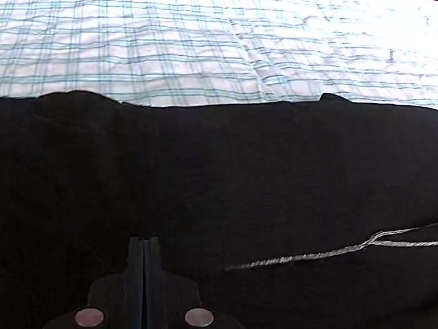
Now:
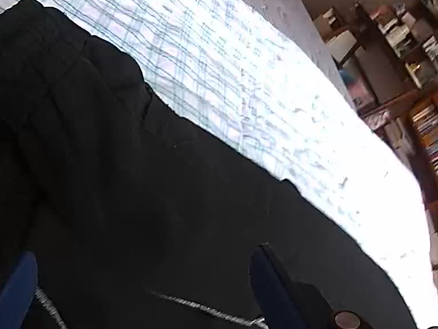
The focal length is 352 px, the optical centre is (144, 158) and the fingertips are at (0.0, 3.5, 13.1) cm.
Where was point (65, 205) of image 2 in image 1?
[87, 243]
